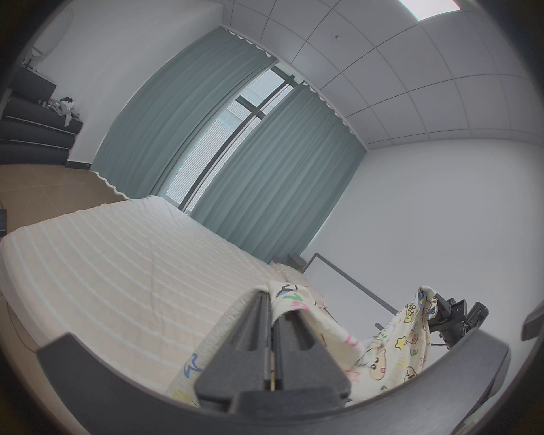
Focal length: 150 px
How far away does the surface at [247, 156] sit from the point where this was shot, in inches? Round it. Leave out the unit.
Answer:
69
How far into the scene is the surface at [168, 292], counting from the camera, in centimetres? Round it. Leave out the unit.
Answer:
47
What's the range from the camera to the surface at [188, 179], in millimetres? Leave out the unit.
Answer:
1677
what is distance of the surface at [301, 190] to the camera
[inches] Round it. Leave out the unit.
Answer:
80
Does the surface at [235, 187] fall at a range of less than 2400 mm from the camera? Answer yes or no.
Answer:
yes
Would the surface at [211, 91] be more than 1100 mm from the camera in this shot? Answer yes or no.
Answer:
yes
